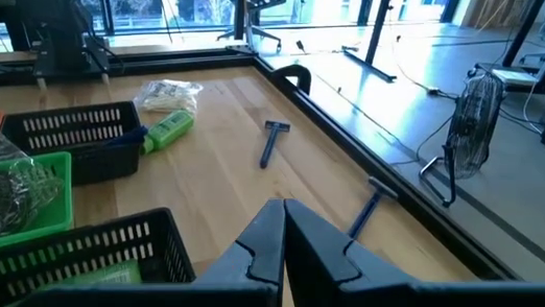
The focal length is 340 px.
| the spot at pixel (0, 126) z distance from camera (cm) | 37 |
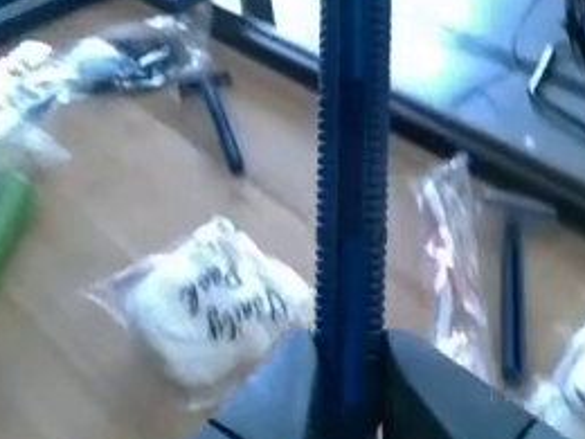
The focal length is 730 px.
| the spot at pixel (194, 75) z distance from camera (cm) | 54 |
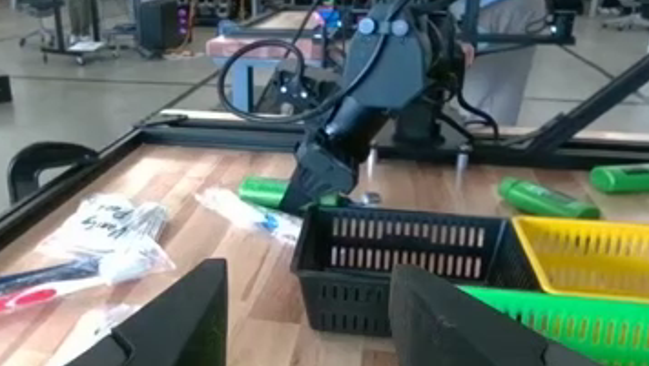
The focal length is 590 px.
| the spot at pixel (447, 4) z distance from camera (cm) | 48 |
